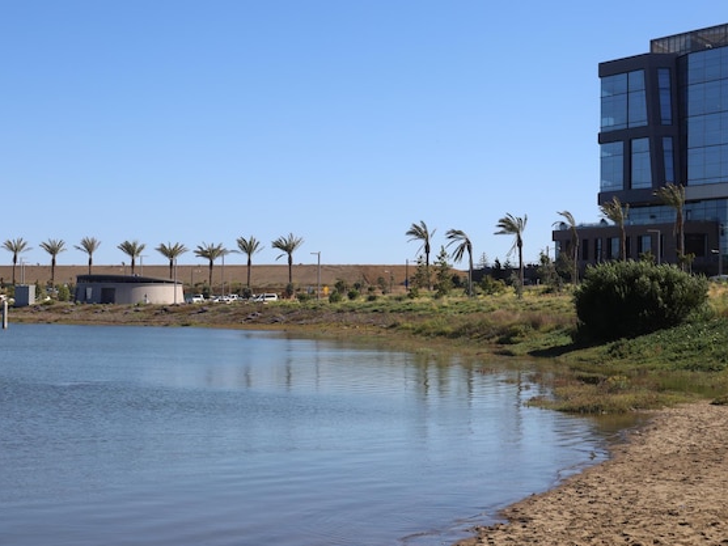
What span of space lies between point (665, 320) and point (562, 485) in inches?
1271

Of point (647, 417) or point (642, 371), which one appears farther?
point (642, 371)

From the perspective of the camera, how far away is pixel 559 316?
63781 mm

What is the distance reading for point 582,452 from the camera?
20984mm

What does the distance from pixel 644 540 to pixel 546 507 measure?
2.71 metres

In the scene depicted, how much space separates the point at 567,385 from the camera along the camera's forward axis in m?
35.5

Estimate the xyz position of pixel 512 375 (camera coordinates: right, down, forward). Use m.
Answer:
(5.74, 3.94, 41.59)

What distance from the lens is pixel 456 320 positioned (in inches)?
3009

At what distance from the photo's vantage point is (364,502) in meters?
16.1

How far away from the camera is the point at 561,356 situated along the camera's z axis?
49.7 m

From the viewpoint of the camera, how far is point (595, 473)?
59.2ft

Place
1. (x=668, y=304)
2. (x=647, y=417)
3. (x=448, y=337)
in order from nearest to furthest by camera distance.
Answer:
1. (x=647, y=417)
2. (x=668, y=304)
3. (x=448, y=337)

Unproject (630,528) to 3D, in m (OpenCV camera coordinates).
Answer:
(3.26, 3.13, 13.19)

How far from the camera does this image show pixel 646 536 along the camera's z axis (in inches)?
499

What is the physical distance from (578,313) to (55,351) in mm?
32279

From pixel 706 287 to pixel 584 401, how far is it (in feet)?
75.1

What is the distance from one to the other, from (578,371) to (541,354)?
10.1 m

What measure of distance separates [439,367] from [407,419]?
19.8 m

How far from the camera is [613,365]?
141 ft

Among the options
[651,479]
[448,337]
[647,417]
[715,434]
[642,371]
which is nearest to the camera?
[651,479]

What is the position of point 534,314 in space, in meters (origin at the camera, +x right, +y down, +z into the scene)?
(10.45, 2.56, 65.87)

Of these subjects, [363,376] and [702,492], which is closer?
[702,492]

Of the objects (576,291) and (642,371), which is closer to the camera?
(642,371)
